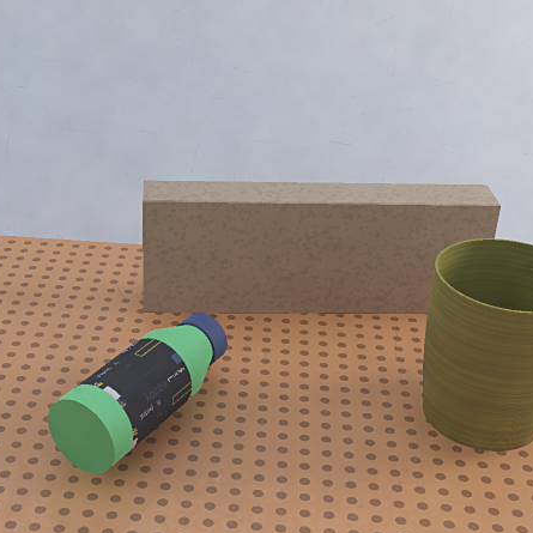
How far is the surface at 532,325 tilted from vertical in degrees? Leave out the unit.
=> 0
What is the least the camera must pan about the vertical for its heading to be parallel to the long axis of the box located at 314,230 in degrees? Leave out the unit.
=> 83
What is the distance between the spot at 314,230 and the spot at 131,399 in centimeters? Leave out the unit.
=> 17.9
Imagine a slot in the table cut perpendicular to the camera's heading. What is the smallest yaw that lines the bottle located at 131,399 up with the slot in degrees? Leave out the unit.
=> 60
